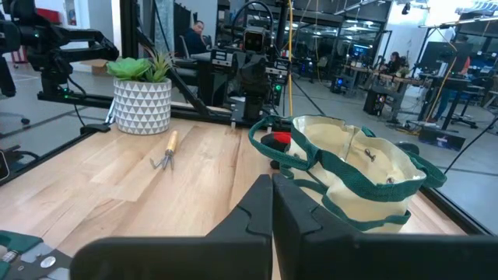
[request] Determine whether the gripper is lined up with the bag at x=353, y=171 to a tolerance of 0.044m. (yes/no)
[reply] no
[request] How far must the jaws travel forward to reach the level of the bag? Tell me briefly.
[reply] About 0.109m along the axis.
